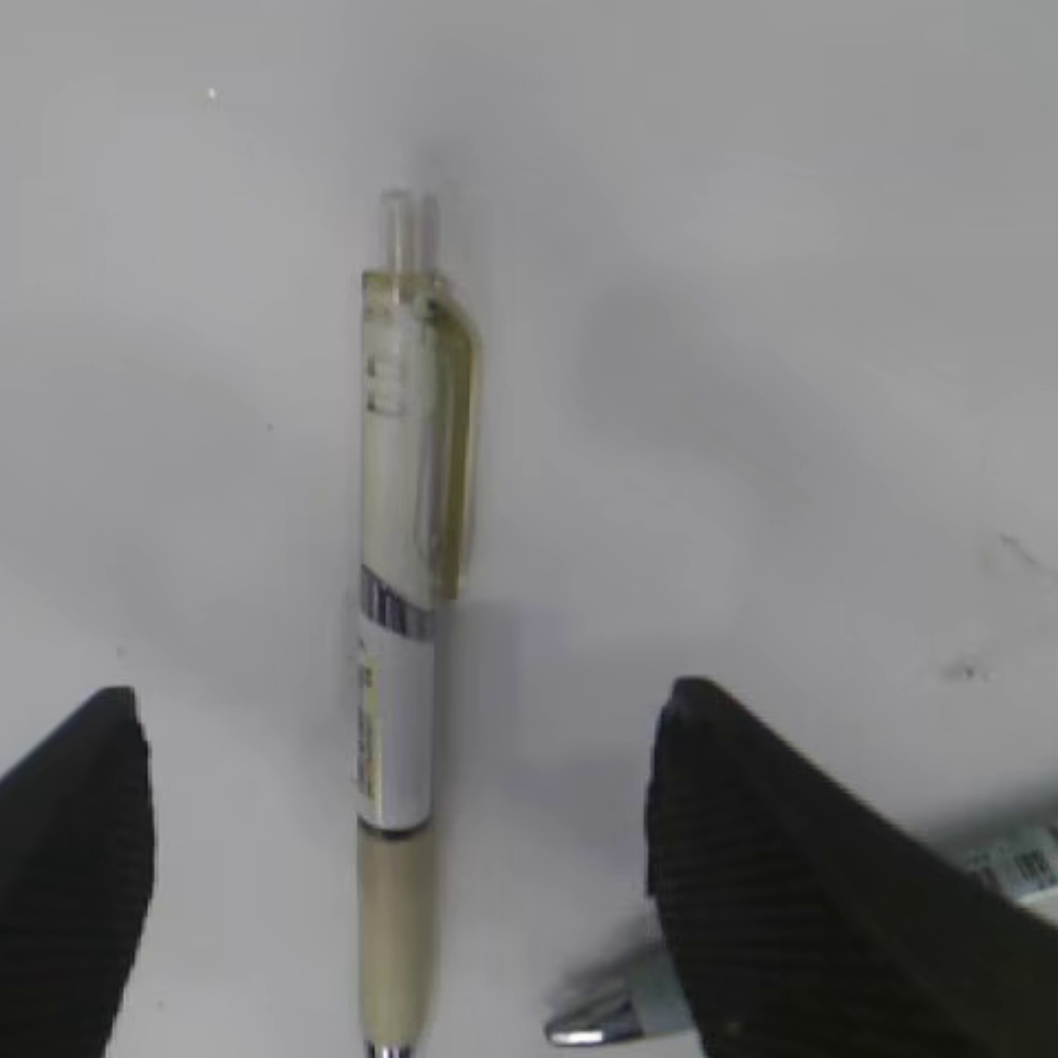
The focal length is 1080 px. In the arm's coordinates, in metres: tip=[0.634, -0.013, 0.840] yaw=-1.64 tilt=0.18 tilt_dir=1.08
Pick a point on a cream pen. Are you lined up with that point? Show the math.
Cream pen: pixel (406, 660)
Where the gripper would land: (431, 566)
Error right in the picture ≈ -0.003 m
Error up in the picture ≈ -0.014 m
Picture right, in the arm's axes = (cos(yaw), sin(yaw)) = (cos(-1.64), sin(-1.64)) = (-0.069, -0.998)
Picture up, in the arm's axes = (-sin(yaw), cos(yaw)) = (0.998, -0.069)
Move = error right * picture right + error up * picture up = -0.003 * (-0.069, -0.998) + (-0.014) * (0.998, -0.069) = (-0.014, 0.004) m
New position = tip + move = (0.634, -0.013) + (-0.014, 0.004) = (0.620, -0.009) m
Distance to move = sqrt((-0.014)^2 + 0.004^2) = 0.015 m
Lined up (within 0.02 m)? 0.015 < 0.02, so yes
